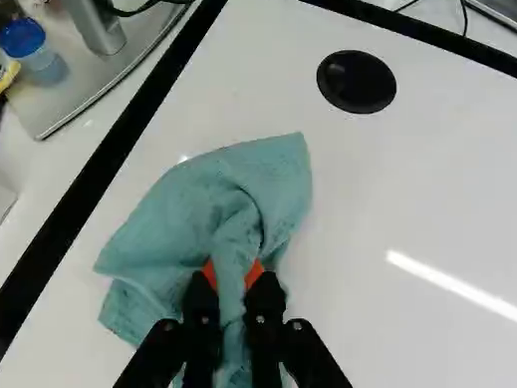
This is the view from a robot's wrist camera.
If I'm looking through this camera, how far away is the round black disc at [356, 81]?
(A) 26.4 centimetres
(B) 17.0 centimetres
(A)
Ignore everything else; how wide is the round black disc at [356, 81]?
(A) 8.8 centimetres
(B) 19.2 centimetres
(C) 41.7 centimetres
(A)
